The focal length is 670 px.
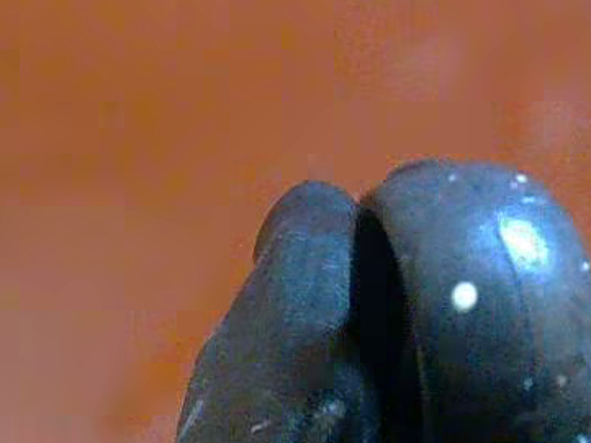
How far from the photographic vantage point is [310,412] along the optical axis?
0.06 metres

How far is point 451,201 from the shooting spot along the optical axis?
60 millimetres

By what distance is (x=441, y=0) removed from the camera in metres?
0.38

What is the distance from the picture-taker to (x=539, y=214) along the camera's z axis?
60mm

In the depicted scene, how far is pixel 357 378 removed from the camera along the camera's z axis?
6.1cm

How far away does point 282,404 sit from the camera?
0.06 meters

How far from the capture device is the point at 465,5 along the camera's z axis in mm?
376

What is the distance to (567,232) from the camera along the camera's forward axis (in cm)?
6.0

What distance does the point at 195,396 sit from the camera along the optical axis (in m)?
0.07
